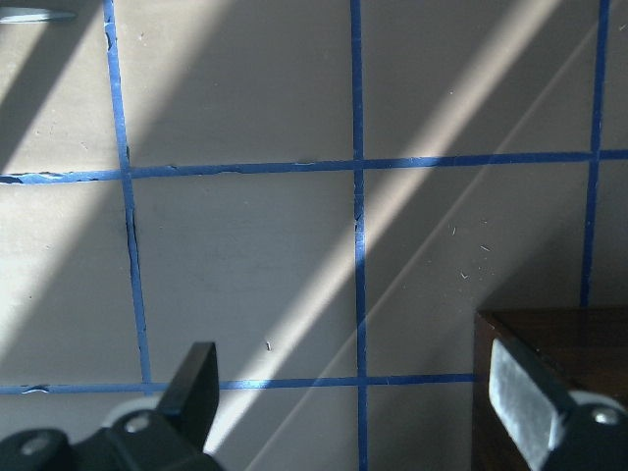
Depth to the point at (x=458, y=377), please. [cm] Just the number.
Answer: 50.5
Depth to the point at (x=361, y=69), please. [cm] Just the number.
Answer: 44.6
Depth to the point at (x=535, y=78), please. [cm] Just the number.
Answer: 44.6
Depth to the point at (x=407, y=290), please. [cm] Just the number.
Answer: 48.6
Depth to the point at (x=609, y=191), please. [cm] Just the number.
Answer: 46.5
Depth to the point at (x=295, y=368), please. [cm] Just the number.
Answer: 50.3
